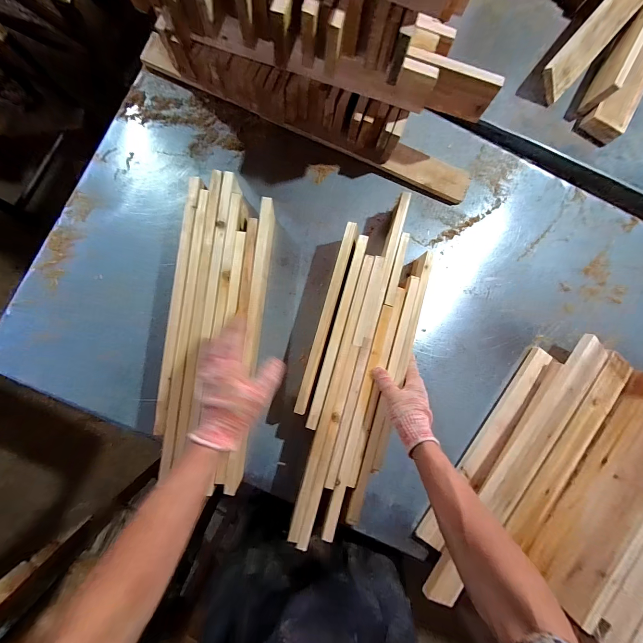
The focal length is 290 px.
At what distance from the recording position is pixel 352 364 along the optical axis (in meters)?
0.54

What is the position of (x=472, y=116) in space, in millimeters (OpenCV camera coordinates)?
(291, -395, 552)

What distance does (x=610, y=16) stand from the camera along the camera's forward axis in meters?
0.62

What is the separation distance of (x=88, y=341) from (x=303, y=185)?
567 mm

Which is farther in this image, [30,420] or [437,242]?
[30,420]

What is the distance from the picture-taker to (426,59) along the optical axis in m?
0.50

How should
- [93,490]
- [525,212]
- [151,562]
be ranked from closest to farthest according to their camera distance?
[151,562] → [525,212] → [93,490]

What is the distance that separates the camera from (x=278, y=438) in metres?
0.60

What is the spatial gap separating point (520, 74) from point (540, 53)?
0.08m

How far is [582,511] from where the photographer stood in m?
0.56

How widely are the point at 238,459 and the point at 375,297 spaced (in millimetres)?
391

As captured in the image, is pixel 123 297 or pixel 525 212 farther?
pixel 525 212

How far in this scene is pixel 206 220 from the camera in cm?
54.0

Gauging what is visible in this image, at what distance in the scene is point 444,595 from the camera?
1.829 ft

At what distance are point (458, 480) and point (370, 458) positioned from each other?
0.553 feet

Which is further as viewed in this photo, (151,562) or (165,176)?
(165,176)

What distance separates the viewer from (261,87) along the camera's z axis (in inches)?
21.49

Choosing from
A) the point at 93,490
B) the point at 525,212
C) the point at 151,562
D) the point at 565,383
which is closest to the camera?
the point at 151,562

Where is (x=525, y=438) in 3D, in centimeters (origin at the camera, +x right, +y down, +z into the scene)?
(41.7, 24.1, 58.7)

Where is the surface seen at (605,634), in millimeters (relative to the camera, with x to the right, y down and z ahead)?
(455, 501, 459)

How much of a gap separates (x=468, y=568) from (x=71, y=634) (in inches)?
16.36

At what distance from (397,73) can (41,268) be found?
0.75 meters

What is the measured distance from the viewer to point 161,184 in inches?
23.94
